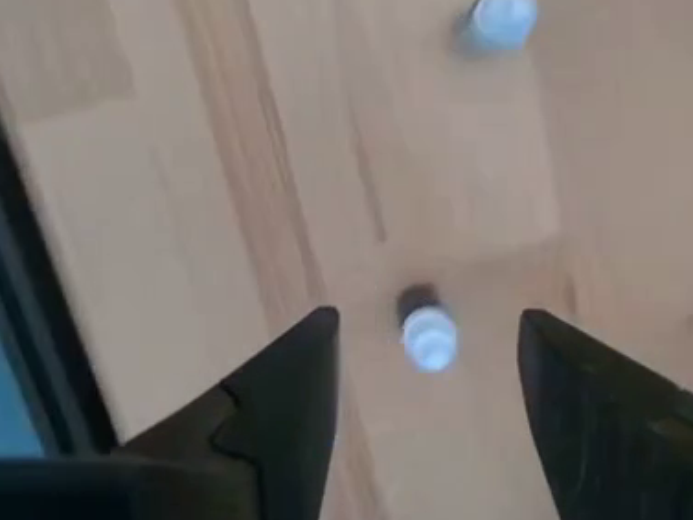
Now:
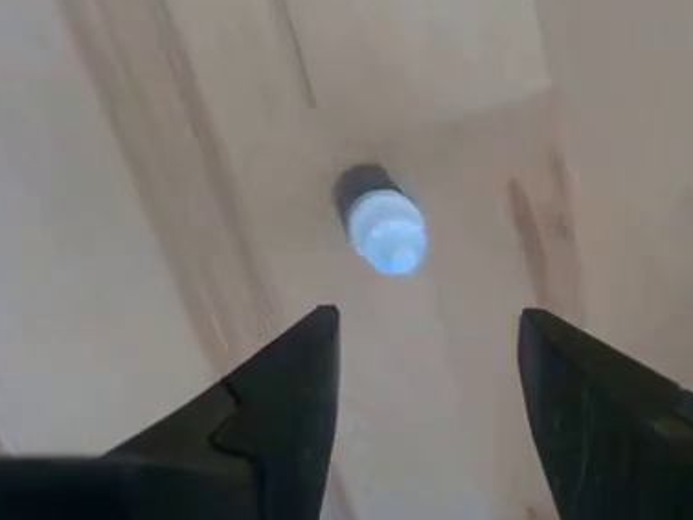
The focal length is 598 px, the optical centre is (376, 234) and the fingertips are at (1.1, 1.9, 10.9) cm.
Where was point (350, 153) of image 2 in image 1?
[410, 275]
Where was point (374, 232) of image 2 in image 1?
[419, 336]
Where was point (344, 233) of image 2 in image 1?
[401, 334]
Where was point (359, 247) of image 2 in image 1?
[408, 346]
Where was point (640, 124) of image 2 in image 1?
[637, 262]
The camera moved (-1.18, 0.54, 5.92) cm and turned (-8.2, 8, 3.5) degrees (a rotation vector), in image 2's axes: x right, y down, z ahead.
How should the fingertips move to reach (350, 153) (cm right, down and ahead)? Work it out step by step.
Same point in image 1: (410, 275)
Lens distortion: small
Without the rotation = (410, 275) rotated by (8.2, -8, -3.5) degrees = (326, 190)
Parallax in y = 190 − 153 = 37 px
Pixels from centre = 190 − 234 = -44 px
Depth = (focal length × move down − pixels from centre × move ahead) / parallax = (598 × 0.54 − (-44) × 5.92) / 37 = (322.92 − (-260.48)) / 37 = 583.4 / 37 = 15.8 cm
Right of the camera = (x − centre x) × depth / focal length = (350 − 376) × 15.8 / 598 = -0.7 cm
Down from the camera = (y − centre y) × depth / focal length = (153 − 234) × 15.8 / 598 = -2.1 cm
Offset = (right, down, depth) − fingertips = (-0.7, -2.1, 15.8) − (1.1, 1.9, 10.9) = (-1.8, -4.0, 4.9) cm
Would the fingertips close on that exact spot? no
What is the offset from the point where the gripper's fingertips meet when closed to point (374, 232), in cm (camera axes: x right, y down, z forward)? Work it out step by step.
Same point in image 1: (419, 336)
Lens distortion: small
Without the rotation = (419, 336) rotated by (8.2, -8, -3.5) degrees = (339, 249)
Parallax in x = 339 − 374 = -35 px
Pixels from centre = 339 − 376 = -37 px
Depth = (focal length × move right − pixels from centre × move ahead) / parallax = (598 × (-1.18) − (-37) × 5.92) / (-35) = (-705.64 − (-219.04)) / (-35) = -486.6 / (-35) = 13.9 cm
Right of the camera = (x − centre x) × depth / focal length = (374 − 376) × 13.9 / 598 = 0.0 cm
Down from the camera = (y − centre y) × depth / focal length = (232 − 234) × 13.9 / 598 = 0.0 cm
Offset = (right, down, depth) − fingertips = (0.0, 0.0, 13.9) − (1.1, 1.9, 10.9) = (-1.1, -1.9, 3.0) cm
Would the fingertips close on that exact spot? no
